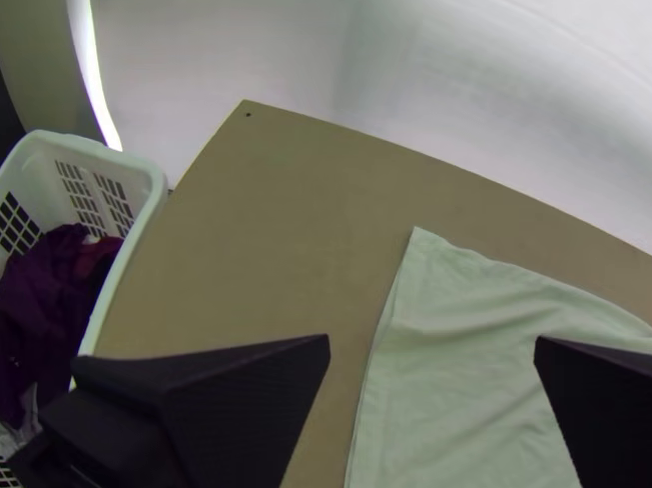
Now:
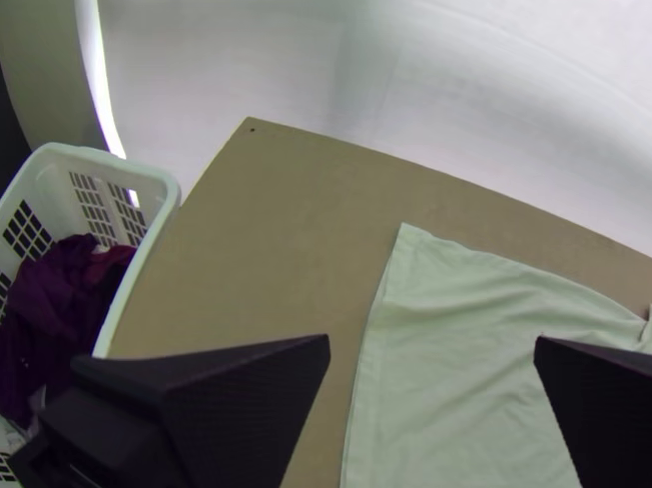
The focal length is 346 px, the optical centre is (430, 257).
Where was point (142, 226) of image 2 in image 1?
[130, 218]
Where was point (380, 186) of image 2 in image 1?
[390, 183]
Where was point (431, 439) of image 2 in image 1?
[439, 474]
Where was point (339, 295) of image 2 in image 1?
[341, 312]
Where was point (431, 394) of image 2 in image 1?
[441, 425]
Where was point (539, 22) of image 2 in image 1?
[578, 8]
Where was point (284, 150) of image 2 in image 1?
[284, 139]
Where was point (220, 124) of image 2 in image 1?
[217, 107]
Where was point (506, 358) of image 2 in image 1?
[524, 384]
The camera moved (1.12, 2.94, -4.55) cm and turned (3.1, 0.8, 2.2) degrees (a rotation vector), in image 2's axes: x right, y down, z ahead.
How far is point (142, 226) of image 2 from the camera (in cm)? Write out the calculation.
Same point in image 1: (130, 218)
Lens distortion: too large to triangulate
Depth by eye ≈ 40.5 cm
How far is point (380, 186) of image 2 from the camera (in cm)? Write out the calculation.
Same point in image 1: (390, 183)
Lens distortion: small
With the camera's turn undone = (390, 183) rotated by (-3.1, -0.8, -2.2) degrees = (383, 204)
Parallax in y = 204 - 186 = 18 px
Pixels from centre = 204 - 257 = -53 px
Depth = (focal length · move down - pixels from centre · move ahead) / parallax = (346 · 2.94 - (-53) · (-4.55)) / 18 = (1017.24 - 241.15) / 18 = 776.09 / 18 = 43.1 cm
